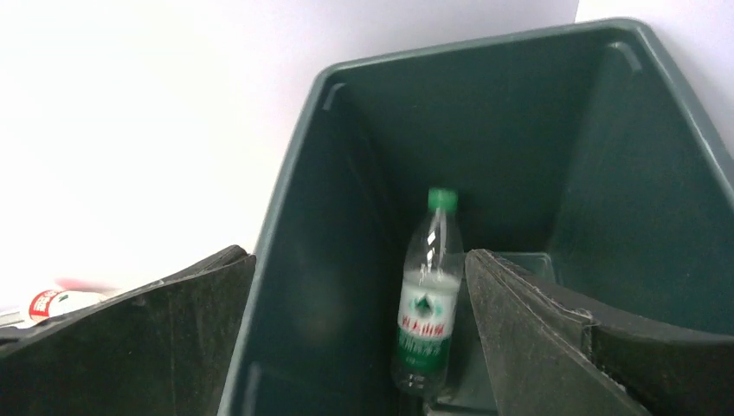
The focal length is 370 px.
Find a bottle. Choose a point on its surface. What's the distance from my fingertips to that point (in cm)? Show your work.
Where the fingertips would meet: pixel (357, 252), depth ≈ 14.9 cm
Bottle: pixel (434, 257), depth ≈ 37.2 cm
Forward = object depth − fingertip depth = 37.2 − 14.9 = 22.3 cm
Right of the fingertips ≈ 7.3 cm
Down from the fingertips ≈ 3.3 cm
Straight-line distance = √(forward² + right² + down²) = √(22.3² + 7.3² + 3.3²) = 23.7 cm
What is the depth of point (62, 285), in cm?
70.9
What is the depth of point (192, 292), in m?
0.099
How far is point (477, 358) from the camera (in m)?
0.436
